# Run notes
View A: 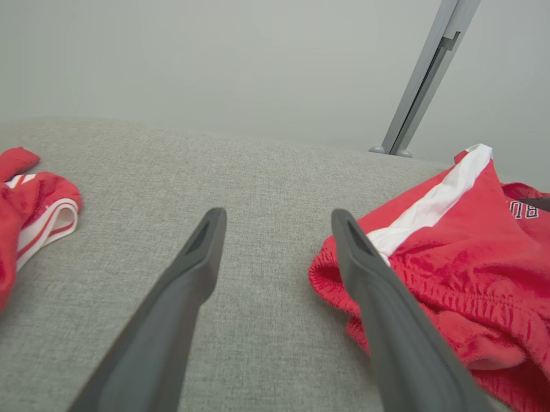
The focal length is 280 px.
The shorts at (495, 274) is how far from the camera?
about 15 centimetres
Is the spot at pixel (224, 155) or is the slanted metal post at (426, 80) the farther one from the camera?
the slanted metal post at (426, 80)
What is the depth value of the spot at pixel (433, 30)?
about 50 centimetres
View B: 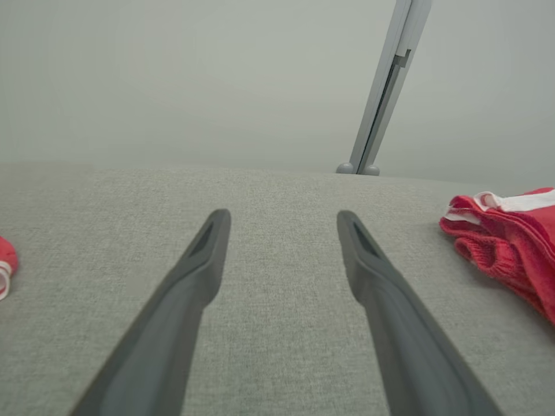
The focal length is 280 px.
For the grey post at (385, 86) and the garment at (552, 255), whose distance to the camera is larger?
the grey post
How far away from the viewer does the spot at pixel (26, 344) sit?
about 16 centimetres
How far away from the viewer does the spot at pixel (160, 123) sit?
about 60 centimetres
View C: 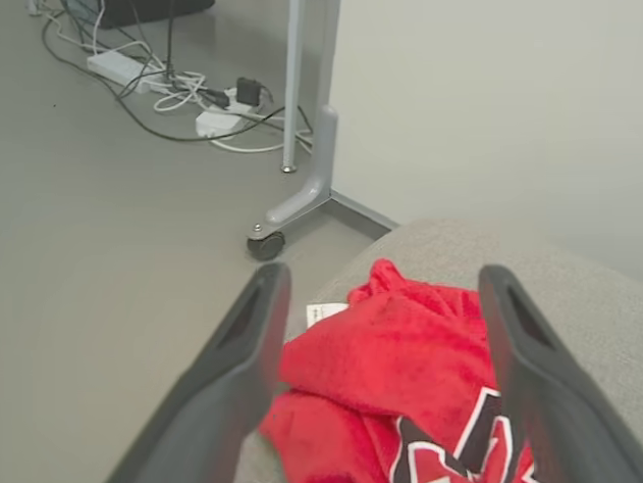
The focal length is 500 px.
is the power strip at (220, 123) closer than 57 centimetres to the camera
no
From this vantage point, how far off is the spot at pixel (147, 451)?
about 7 centimetres
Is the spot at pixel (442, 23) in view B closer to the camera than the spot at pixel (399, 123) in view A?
yes
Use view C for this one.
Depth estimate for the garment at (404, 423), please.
about 21 centimetres
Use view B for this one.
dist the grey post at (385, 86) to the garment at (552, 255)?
about 50 centimetres
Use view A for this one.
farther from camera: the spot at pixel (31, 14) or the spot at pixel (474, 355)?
the spot at pixel (31, 14)
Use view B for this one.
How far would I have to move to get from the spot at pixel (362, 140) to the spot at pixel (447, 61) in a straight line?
about 23 centimetres
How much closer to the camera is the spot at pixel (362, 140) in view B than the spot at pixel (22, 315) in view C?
20 centimetres
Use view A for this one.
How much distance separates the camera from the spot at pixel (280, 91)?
about 59 centimetres
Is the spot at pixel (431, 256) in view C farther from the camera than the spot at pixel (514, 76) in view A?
no
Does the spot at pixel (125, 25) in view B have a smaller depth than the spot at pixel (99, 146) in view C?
yes
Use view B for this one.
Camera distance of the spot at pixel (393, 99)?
about 59 centimetres
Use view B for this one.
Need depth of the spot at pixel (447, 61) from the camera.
about 55 centimetres
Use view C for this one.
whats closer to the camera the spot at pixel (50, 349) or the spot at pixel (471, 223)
the spot at pixel (471, 223)
